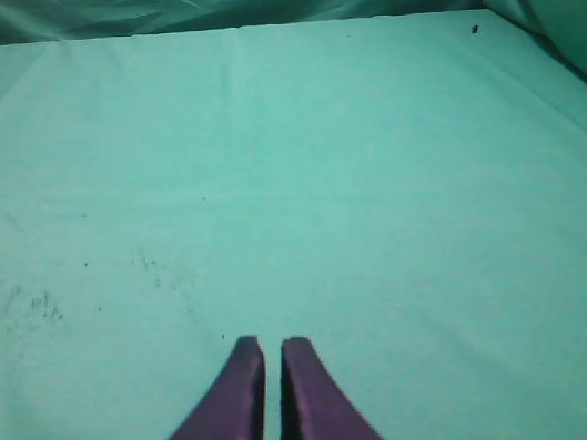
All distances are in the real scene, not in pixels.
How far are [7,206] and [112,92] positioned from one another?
0.610ft

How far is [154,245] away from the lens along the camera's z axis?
1.159ft

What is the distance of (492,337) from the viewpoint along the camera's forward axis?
0.283 metres

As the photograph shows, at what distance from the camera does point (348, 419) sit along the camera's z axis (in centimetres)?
8.3

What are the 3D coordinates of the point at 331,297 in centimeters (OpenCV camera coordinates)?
(2.1, 4.4, 31.0)

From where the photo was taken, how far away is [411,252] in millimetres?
335

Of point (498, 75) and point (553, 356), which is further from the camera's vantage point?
point (498, 75)

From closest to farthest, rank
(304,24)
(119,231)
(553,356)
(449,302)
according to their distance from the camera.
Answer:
(553,356) → (449,302) → (119,231) → (304,24)

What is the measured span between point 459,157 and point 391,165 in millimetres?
51

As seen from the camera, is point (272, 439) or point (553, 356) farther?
point (553, 356)

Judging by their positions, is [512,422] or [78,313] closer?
[512,422]

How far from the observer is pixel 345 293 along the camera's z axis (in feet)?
1.024

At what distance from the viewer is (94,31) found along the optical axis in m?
0.711

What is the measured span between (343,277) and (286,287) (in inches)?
1.33

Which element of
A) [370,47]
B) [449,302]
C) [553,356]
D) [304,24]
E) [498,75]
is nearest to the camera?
[553,356]

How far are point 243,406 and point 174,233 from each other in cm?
28.6

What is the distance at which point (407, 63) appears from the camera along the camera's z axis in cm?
54.7

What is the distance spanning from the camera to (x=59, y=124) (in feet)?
1.619

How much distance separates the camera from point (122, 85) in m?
0.550

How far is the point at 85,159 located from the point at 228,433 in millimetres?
408

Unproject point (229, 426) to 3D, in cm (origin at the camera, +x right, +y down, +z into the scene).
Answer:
(-0.9, 3.0, 8.0)

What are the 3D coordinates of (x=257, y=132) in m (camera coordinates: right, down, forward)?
(-0.030, -0.074, 0.460)

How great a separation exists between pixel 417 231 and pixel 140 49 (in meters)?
0.425
